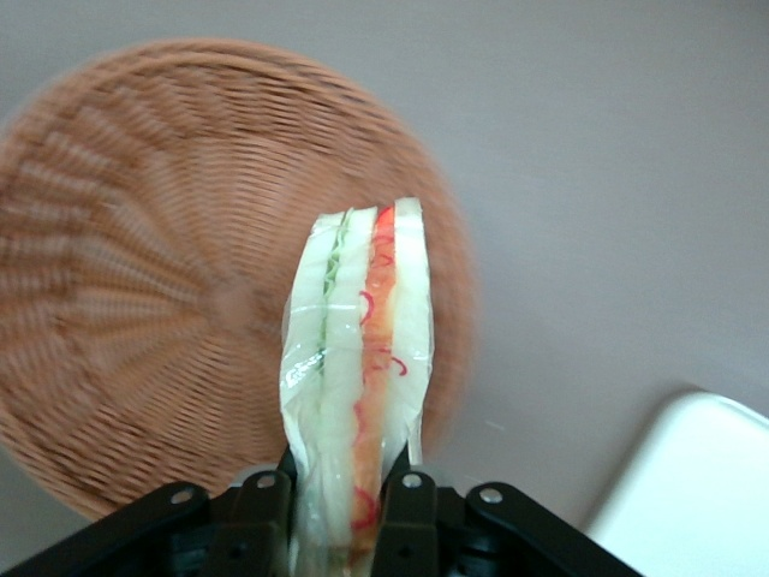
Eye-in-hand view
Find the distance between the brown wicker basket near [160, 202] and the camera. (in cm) Approx. 29.9 cm
